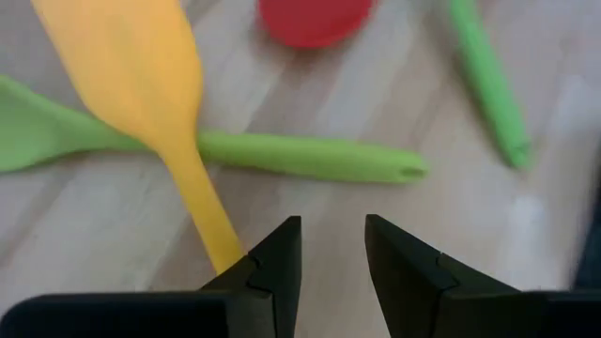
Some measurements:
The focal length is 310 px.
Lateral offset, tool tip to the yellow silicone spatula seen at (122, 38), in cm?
7.4 centimeters to the left, approximately.

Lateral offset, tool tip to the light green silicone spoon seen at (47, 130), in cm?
9.8 centimeters to the left, approximately.

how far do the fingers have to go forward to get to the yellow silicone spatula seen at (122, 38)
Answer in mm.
19 millimeters ahead.

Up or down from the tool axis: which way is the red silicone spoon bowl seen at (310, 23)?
Move the gripper up.

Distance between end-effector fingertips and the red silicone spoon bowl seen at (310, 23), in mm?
83 millimeters away.

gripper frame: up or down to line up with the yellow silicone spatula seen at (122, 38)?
You'd move up.

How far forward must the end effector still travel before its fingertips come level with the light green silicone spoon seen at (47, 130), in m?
Something like 0.005 meters.

